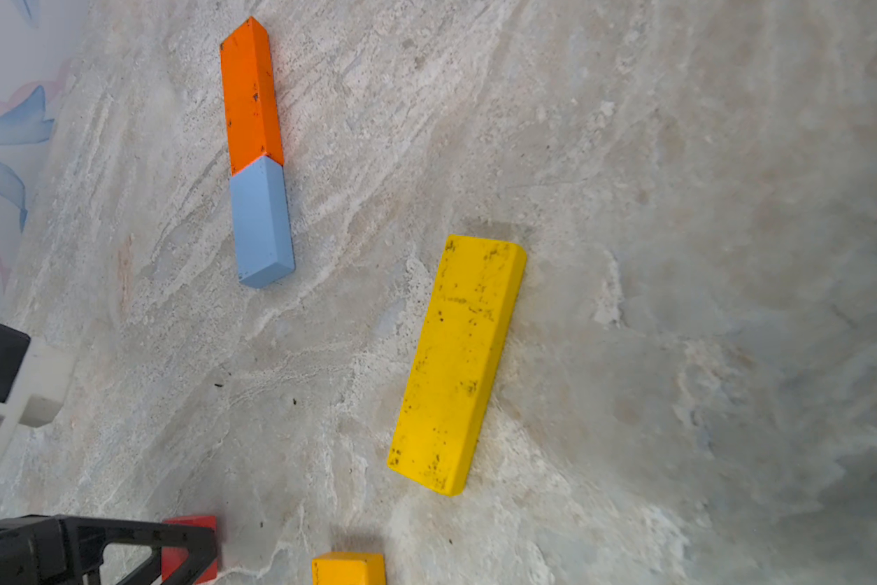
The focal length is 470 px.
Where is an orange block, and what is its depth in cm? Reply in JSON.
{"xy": [243, 54], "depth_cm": 27.4}
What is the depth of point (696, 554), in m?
0.14
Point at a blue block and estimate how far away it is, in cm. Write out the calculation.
Position in the image: (262, 241)
Opposite edges: (252, 163), (268, 284)
Size in pixels = √((268 − 252)² + (284 − 163)²) = 122 px
Actual size ≈ 6.3 cm
Distance from the camera = focal length × actual size ÷ size in pixels = 470 × 6.3 ÷ 122 = 24.3 cm
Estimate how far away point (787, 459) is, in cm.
13.5
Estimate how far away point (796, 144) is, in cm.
14.3
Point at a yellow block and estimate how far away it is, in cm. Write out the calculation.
Position in the image: (481, 267)
Opposite edges: (416, 352), (494, 373)
Size in pixels = √((494 − 416)² + (373 − 352)²) = 81 px
Actual size ≈ 3.1 cm
Distance from the camera = focal length × actual size ÷ size in pixels = 470 × 3.1 ÷ 81 = 18.0 cm
